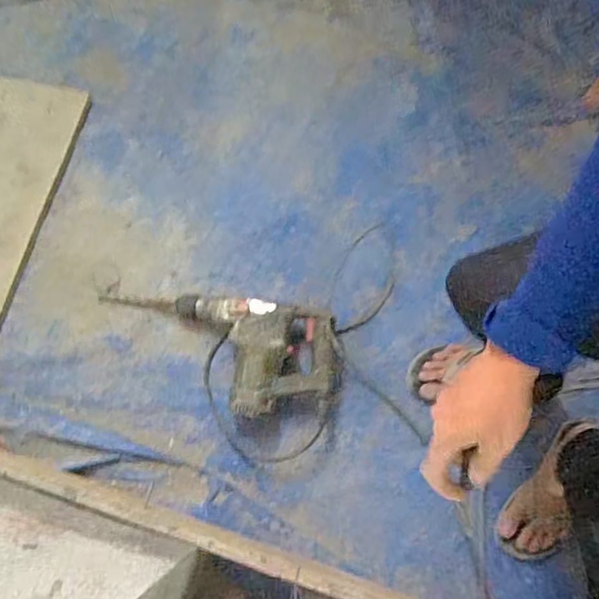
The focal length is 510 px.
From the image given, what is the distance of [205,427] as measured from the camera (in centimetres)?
94.4

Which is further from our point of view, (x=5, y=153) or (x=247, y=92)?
(x=247, y=92)

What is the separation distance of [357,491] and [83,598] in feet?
1.92

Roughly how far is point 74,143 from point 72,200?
0.420ft

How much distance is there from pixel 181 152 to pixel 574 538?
1081mm

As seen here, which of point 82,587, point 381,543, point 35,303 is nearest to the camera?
point 82,587

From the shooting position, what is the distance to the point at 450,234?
3.697 feet

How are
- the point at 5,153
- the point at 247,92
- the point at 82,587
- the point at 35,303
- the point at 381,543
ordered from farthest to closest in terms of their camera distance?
1. the point at 247,92
2. the point at 5,153
3. the point at 35,303
4. the point at 381,543
5. the point at 82,587

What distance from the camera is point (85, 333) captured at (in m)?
0.99

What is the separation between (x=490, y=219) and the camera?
3.743 ft

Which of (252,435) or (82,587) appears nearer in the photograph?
(82,587)

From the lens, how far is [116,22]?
4.005 feet

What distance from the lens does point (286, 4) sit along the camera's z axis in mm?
1286

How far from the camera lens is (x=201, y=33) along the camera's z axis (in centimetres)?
128.1

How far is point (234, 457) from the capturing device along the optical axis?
3.013 ft

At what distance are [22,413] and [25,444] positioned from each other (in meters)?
0.06

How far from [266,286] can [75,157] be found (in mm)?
503

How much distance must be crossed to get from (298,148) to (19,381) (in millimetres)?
769

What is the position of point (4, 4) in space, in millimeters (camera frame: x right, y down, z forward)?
(-688, -690, 1185)

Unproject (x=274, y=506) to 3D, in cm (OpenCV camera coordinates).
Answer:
(-4.4, 36.8, 90.1)

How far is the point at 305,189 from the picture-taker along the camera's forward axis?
1127mm

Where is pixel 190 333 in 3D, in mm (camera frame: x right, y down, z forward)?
(-214, 68, 998)

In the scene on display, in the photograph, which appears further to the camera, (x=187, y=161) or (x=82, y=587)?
(x=187, y=161)
